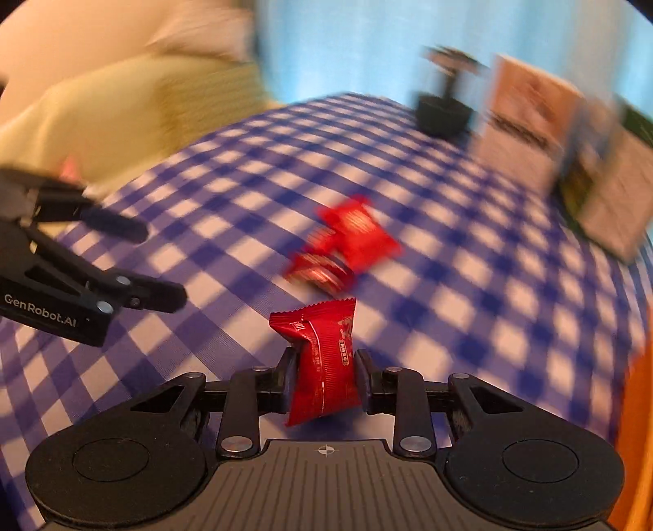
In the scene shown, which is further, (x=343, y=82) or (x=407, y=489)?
(x=343, y=82)

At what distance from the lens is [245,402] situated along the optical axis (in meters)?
0.07

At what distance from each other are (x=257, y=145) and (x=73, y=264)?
13.14 inches

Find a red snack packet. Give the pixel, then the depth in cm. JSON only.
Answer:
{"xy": [325, 360], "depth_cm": 12.7}

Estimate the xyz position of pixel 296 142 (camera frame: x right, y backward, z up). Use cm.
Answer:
(-4.0, -38.7, 19.1)

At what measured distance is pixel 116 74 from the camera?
75.0cm

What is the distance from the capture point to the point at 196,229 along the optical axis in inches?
10.16

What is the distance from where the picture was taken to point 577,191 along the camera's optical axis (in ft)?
0.94

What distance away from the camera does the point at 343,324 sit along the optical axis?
5.30 inches

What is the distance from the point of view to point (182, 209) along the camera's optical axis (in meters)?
0.28

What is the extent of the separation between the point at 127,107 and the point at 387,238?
3.924ft

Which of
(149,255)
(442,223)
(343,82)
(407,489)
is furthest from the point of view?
(343,82)

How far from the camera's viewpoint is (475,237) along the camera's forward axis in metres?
0.27

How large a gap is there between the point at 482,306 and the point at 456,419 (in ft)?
0.56

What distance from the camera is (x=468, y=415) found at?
6.5 centimetres

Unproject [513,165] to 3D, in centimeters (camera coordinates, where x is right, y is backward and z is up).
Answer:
(28.4, -37.4, 17.7)

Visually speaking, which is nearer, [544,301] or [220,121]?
[544,301]

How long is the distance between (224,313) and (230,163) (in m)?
0.22
